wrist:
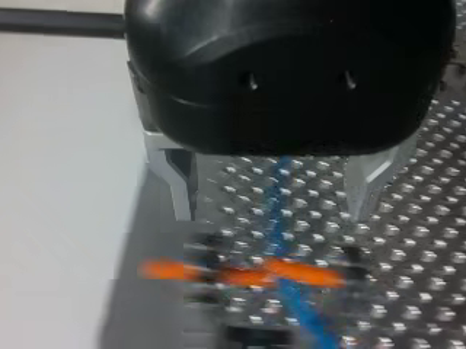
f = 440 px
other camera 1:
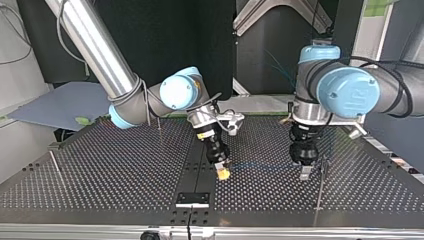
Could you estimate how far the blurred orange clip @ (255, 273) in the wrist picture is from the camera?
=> 26.5 centimeters
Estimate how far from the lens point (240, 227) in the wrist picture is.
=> 29.0 centimeters
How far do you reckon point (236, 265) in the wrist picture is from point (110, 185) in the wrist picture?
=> 11.5 centimeters
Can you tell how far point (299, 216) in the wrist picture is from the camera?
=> 29.9 centimeters
